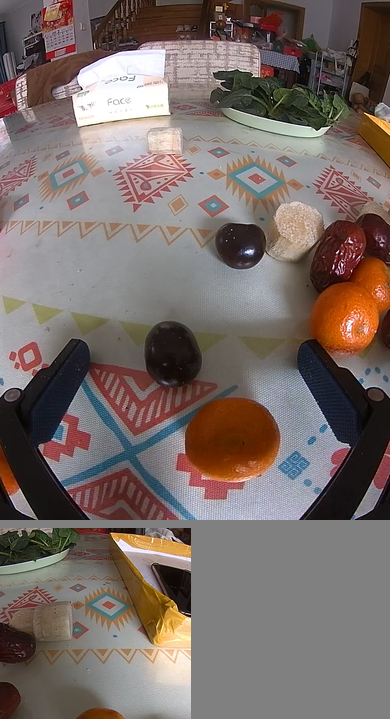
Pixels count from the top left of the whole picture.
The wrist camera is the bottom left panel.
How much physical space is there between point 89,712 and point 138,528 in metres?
4.032

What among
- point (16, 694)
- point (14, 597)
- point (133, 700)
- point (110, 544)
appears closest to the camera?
point (16, 694)

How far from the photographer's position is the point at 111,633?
179 mm

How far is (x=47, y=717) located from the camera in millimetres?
110

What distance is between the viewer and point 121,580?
28.0 centimetres

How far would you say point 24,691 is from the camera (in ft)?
0.413

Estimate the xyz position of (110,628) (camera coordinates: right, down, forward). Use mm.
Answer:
(15, 4, 186)

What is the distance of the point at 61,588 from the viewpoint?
25.2 centimetres

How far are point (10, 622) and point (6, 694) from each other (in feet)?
0.269

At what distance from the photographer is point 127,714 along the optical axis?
4.52 inches

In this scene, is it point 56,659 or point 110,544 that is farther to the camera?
point 110,544

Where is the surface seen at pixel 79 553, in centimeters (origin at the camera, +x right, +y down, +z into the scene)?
(-3.3, -15.1, 38.2)

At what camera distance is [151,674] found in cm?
14.2

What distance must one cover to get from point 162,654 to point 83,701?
0.085 metres

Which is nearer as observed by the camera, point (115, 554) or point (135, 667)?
point (135, 667)

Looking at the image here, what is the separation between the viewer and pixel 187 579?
0.907 feet

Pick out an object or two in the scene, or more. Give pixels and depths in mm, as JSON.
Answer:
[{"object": "yellow box", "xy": [164, 612], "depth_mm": 144}, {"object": "phone", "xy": [188, 592], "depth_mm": 237}]

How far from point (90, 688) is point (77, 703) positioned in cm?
1.6
